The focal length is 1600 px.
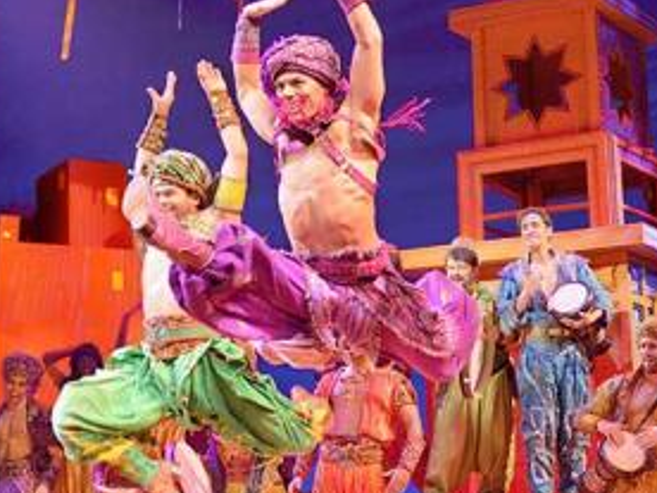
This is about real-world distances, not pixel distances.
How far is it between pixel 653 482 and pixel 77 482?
119 inches

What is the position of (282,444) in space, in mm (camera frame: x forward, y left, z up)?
(4953, 143, -610)

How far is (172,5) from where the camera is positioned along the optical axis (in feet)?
38.5

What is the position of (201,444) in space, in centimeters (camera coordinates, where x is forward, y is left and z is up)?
(836, 66, -103)

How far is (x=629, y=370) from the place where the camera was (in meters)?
7.89

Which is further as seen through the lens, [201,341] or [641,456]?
[641,456]

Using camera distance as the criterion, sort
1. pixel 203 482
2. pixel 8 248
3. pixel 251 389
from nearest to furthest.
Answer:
pixel 251 389, pixel 203 482, pixel 8 248

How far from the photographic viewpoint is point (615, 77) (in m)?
8.76

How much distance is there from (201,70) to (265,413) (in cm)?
107

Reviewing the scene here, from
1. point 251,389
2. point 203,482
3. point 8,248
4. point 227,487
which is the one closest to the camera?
point 251,389

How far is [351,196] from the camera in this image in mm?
4657

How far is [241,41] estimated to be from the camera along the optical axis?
4.71m

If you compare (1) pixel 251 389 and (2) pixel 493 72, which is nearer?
(1) pixel 251 389

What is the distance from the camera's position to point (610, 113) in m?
8.58

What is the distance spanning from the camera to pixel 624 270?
26.6 feet

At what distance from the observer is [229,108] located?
16.6 feet

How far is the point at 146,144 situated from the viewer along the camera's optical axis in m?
5.35

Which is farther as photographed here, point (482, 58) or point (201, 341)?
point (482, 58)

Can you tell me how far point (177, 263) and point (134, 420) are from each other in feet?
2.87

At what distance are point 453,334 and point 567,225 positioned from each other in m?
5.87

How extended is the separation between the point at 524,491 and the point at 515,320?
1046mm

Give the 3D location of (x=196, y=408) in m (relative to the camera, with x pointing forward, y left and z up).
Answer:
(4.96, 0.41, -0.50)

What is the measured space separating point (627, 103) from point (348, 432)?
2.72 meters
